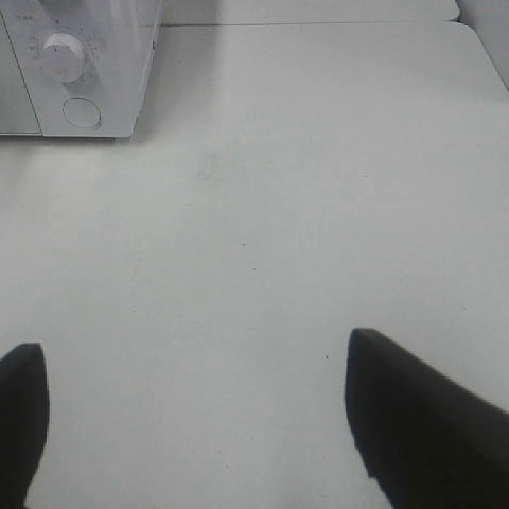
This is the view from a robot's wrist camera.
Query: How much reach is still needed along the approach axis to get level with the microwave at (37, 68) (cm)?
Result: 39.8
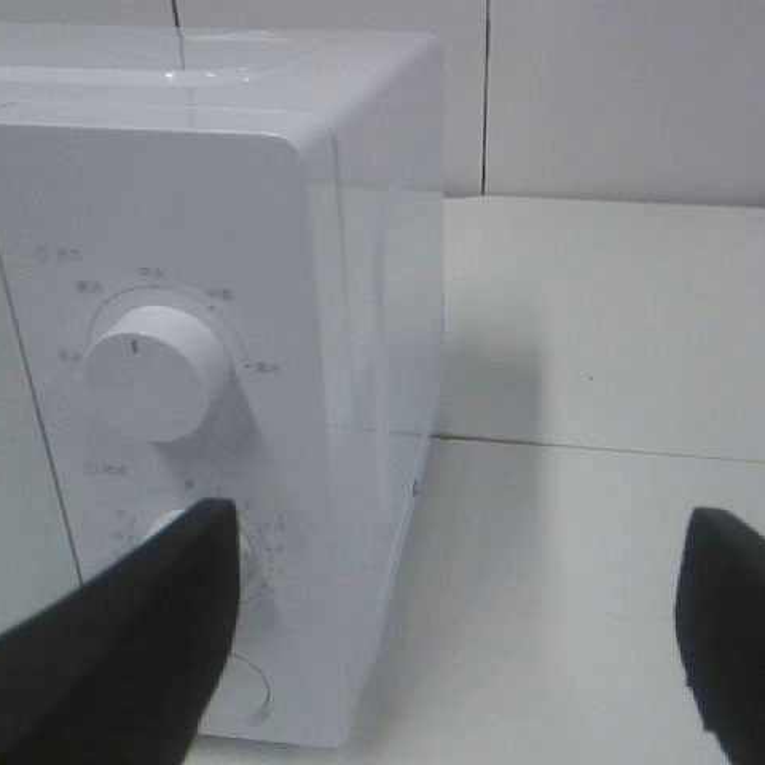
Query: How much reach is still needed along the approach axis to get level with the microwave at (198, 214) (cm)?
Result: 11.7
